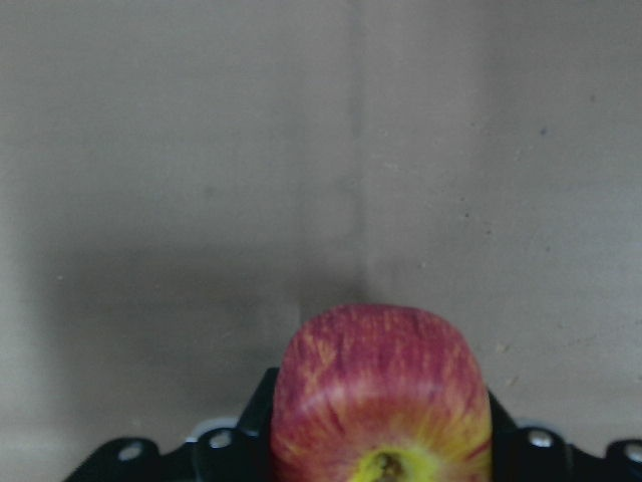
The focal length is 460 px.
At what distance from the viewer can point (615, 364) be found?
0.168 meters

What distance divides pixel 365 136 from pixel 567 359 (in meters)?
0.108

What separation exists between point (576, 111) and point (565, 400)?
10.3 cm

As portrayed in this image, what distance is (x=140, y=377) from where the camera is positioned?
163 mm

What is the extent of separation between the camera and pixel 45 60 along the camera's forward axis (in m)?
0.143

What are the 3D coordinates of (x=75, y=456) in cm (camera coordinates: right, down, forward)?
(-9.1, 7.9, 16.8)

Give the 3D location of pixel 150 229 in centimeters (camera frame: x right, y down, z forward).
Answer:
(-5.8, -0.4, 15.4)

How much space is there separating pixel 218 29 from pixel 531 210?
117mm

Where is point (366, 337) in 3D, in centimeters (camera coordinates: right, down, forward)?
(1.0, 2.4, 11.6)

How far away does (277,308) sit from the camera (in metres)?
0.160

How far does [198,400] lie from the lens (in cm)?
16.5

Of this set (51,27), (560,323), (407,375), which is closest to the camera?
(407,375)

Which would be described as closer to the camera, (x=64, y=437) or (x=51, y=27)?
(x=51, y=27)

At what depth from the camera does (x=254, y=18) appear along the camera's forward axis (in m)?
0.143

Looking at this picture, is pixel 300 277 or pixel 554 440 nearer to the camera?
pixel 554 440

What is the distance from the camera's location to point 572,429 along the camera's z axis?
172 mm

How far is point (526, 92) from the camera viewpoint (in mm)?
150

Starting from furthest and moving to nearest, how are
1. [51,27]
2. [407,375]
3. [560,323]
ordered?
[560,323] → [51,27] → [407,375]

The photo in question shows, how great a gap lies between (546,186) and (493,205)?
1.9 centimetres

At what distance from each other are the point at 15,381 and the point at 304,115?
0.447 ft

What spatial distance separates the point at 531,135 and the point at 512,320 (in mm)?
64

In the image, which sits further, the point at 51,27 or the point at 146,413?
the point at 146,413

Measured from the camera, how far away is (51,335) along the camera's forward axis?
0.523ft
